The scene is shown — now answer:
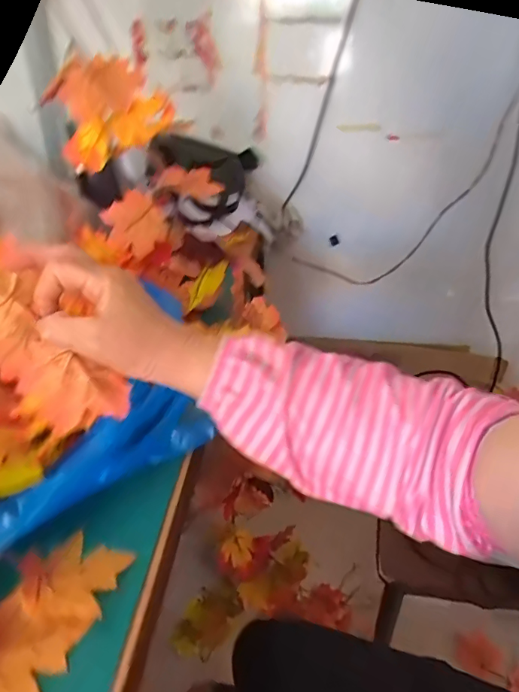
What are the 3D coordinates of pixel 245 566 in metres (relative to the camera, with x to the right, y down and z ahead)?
(-0.032, 0.505, 1.085)

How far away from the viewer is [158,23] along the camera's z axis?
1071 mm

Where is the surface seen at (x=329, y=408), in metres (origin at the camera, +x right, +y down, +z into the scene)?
(0.050, 0.044, 0.339)

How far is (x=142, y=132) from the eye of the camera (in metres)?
0.553

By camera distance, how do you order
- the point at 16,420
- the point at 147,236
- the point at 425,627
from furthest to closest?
the point at 425,627, the point at 147,236, the point at 16,420

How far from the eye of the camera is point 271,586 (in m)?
1.089

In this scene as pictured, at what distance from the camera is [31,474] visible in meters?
0.386

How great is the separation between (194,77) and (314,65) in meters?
0.275

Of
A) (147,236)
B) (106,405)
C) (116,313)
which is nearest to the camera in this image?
(116,313)

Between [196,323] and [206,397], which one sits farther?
[196,323]

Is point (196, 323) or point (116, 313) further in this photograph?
point (196, 323)

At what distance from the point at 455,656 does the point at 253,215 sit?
3.421 feet

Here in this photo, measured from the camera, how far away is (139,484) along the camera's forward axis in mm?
455

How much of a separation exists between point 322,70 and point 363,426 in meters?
1.000

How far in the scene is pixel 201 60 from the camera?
102.8 centimetres

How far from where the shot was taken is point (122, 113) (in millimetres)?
532

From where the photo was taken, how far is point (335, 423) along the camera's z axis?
1.101 feet

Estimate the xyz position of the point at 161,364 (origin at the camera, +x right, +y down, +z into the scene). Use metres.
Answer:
(-0.068, 0.013, 0.331)

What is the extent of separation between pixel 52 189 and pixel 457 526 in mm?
718

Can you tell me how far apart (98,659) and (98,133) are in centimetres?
51.2

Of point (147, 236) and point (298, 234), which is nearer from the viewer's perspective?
point (147, 236)

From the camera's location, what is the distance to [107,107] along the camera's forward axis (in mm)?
536
